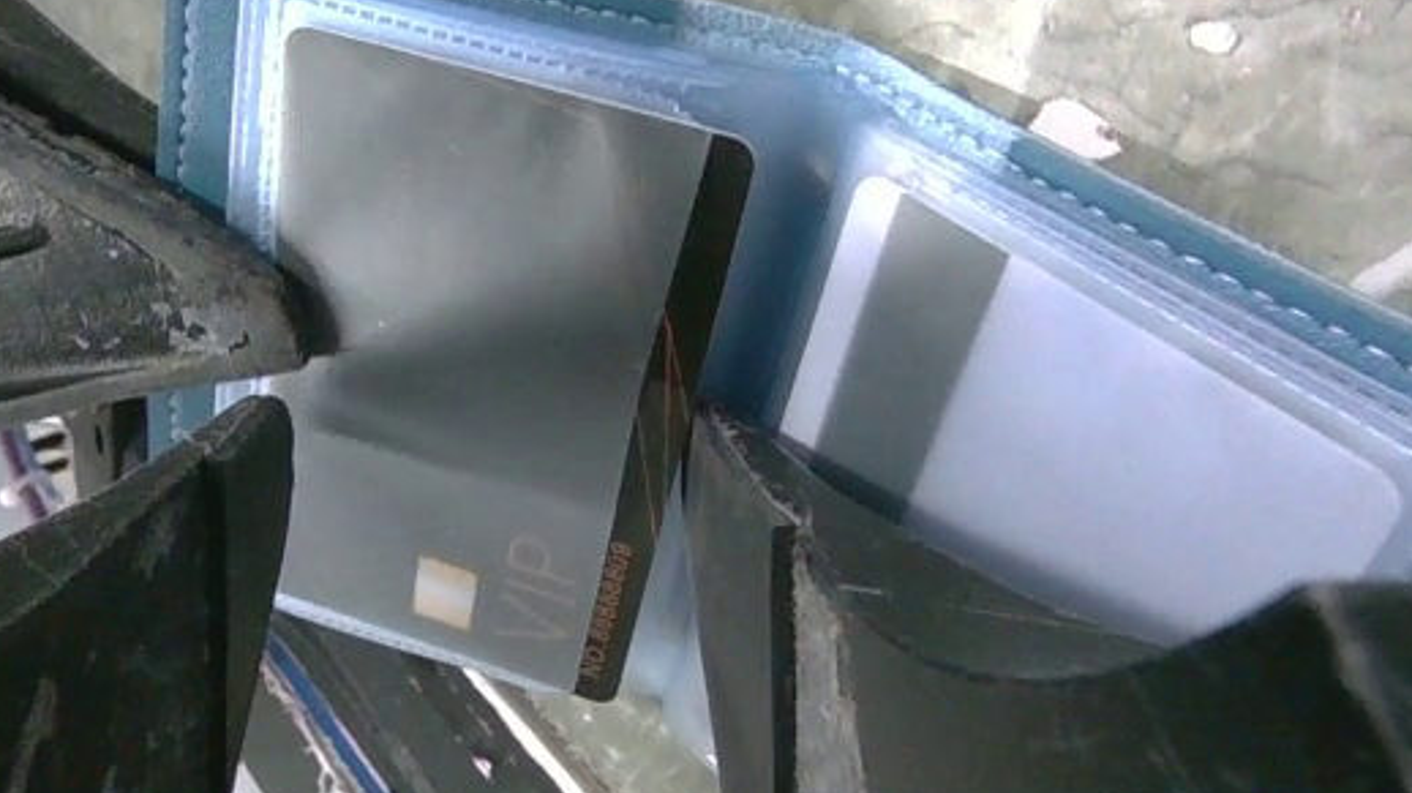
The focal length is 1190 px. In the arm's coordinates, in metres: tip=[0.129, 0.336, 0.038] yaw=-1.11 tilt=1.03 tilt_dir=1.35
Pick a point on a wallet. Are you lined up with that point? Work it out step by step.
Wallet: at (625, 205)
Going straight down, the gripper lands at: (485, 428)
Offset right in the image ≈ 0.023 m
Offset up in the image ≈ 0.032 m
Image right, in the arm's axes = (cos(yaw), sin(yaw)) = (cos(-1.11), sin(-1.11)) = (0.445, -0.896)
Image up, in the arm's axes = (-sin(yaw), cos(yaw)) = (0.896, 0.445)
Move = offset right × image right + offset up × image up = 0.023 × (0.445, -0.896) + 0.032 × (0.896, 0.445) = (0.039, -0.006) m
New position = tip + move = (0.129, 0.336) + (0.039, -0.006) = (0.168, 0.330) m
Distance to move = √(0.039² + (-0.006)²) = 0.039 m
Lined up (within 0.02 m)? 0.039 ≥ 0.02, so no
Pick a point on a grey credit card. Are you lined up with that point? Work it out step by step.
Grey credit card: at (505, 211)
Going straight down, the gripper lands at: (485, 428)
Offset right in the image ≈ 0.012 m
Offset up in the image ≈ 0.031 m
Image right, in the arm's axes = (cos(yaw), sin(yaw)) = (cos(-1.11), sin(-1.11)) = (0.445, -0.896)
Image up, in the arm's axes = (-sin(yaw), cos(yaw)) = (0.896, 0.445)
Move = offset right × image right + offset up × image up = 0.012 × (0.445, -0.896) + 0.031 × (0.896, 0.445) = (0.033, 0.003) m
New position = tip + move = (0.129, 0.336) + (0.033, 0.003) = (0.162, 0.339) m
Distance to move = √(0.033² + 0.003²) = 0.033 m
Lined up (within 0.02 m)? 0.033 ≥ 0.02, so no
